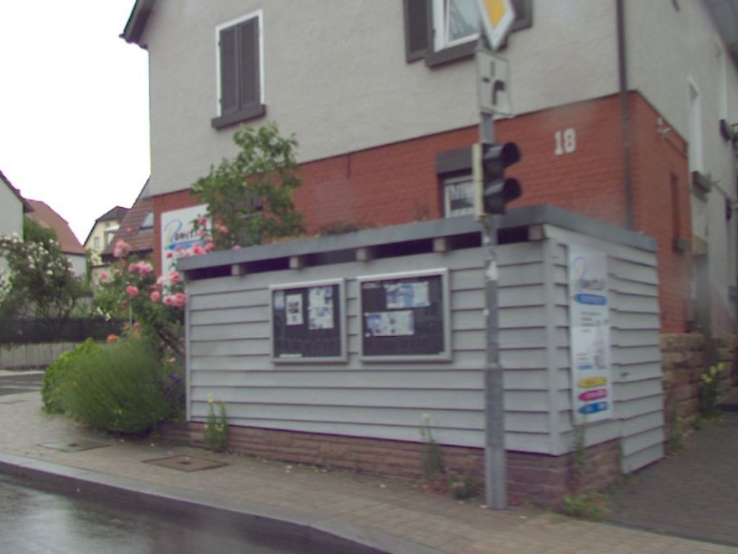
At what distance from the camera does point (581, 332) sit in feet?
23.9

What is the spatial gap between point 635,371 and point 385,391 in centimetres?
255

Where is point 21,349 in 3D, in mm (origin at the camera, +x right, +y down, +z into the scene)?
(-11176, 2270, 25913)

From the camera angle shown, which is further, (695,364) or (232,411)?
(695,364)

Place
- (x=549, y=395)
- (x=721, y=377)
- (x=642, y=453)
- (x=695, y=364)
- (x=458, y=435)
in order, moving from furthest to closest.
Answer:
(x=721, y=377) → (x=695, y=364) → (x=642, y=453) → (x=458, y=435) → (x=549, y=395)

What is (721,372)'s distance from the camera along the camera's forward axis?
11.7 meters

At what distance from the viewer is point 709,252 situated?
11950mm

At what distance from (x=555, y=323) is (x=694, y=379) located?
5140 mm

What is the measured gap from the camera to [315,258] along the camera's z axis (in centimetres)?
865

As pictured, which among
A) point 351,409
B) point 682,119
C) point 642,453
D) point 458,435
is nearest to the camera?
point 458,435

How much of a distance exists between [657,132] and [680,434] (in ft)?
11.5

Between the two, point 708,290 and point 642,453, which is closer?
point 642,453

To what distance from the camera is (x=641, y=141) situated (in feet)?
32.0

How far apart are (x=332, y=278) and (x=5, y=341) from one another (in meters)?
20.8

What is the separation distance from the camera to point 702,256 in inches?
468

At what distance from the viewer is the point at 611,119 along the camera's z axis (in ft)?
32.6

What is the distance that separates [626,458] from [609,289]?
1.55 metres

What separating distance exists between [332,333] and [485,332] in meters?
1.67

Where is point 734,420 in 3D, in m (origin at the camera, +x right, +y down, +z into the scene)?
(4.83, 1.86, 11.54)

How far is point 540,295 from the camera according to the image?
690 centimetres

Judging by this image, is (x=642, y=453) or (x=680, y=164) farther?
(x=680, y=164)

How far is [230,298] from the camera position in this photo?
29.8 feet

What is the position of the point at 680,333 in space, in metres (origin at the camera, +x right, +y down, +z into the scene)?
(3.77, 0.69, 10.57)
